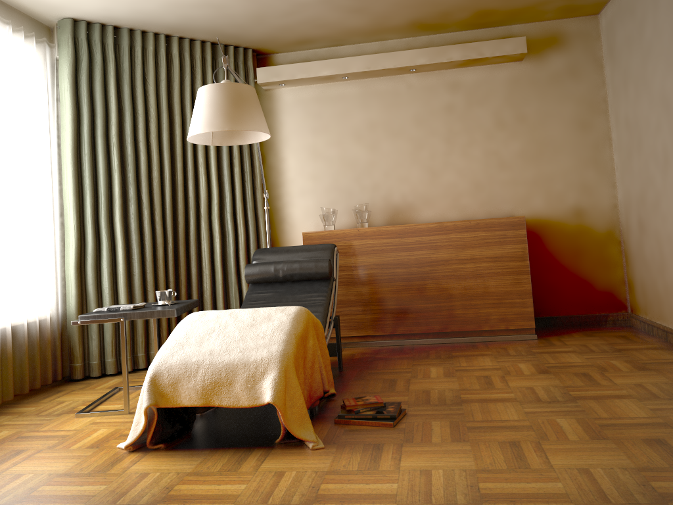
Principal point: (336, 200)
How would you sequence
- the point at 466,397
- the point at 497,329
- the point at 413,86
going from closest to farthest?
1. the point at 466,397
2. the point at 497,329
3. the point at 413,86

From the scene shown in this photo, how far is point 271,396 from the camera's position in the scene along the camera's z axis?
227cm

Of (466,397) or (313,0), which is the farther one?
(313,0)

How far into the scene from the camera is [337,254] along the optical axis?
4044 millimetres

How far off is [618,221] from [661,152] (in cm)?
101

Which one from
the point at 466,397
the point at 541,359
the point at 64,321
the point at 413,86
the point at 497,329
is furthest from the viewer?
the point at 413,86

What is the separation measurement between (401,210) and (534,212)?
1.06 metres

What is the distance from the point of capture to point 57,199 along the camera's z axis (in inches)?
155

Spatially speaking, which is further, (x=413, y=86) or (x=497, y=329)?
(x=413, y=86)

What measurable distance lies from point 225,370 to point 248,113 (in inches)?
51.8

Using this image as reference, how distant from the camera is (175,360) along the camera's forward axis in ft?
8.03

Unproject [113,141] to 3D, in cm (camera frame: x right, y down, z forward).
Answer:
(-158, -41, 411)

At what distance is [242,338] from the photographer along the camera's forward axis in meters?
2.53

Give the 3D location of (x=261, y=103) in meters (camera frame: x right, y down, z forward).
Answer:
(-0.66, -0.84, 5.07)

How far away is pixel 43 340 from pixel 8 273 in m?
0.55

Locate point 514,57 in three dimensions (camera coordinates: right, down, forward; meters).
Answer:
(1.42, -1.14, 4.63)

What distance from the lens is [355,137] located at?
493cm

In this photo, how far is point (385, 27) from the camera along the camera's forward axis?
182 inches

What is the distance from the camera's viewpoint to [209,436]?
8.35ft

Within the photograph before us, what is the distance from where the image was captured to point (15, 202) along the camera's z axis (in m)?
3.53

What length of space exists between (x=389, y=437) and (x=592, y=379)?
130cm

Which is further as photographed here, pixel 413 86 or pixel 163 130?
pixel 413 86

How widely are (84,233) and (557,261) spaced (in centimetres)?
356
